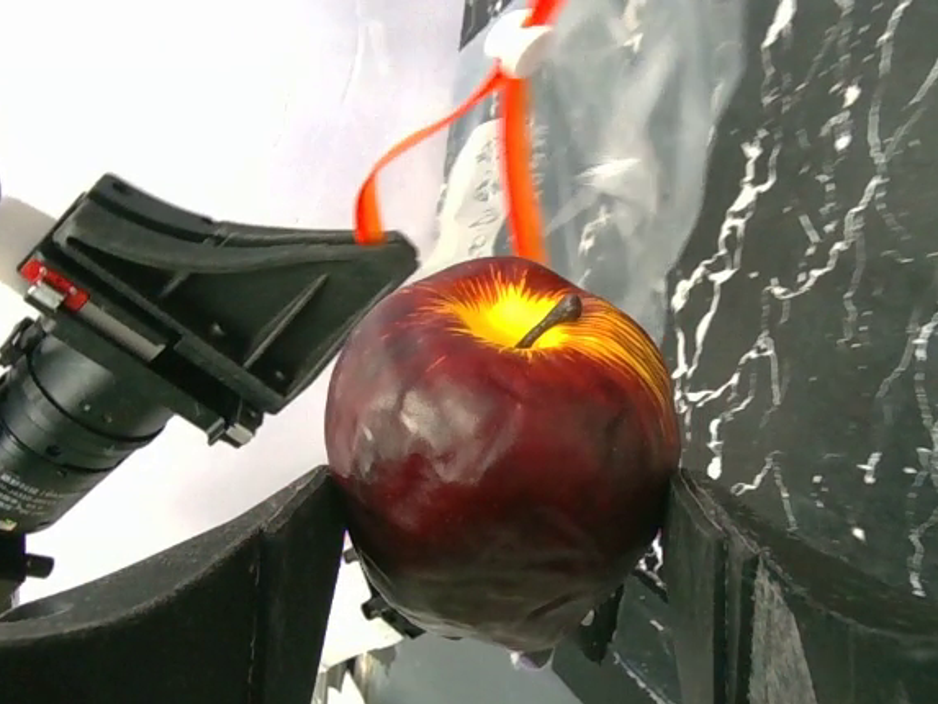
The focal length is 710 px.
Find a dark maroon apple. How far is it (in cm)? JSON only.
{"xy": [503, 434], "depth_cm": 11.3}
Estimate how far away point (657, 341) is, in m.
0.47
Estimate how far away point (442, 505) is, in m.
0.12
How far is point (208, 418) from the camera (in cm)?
27.0
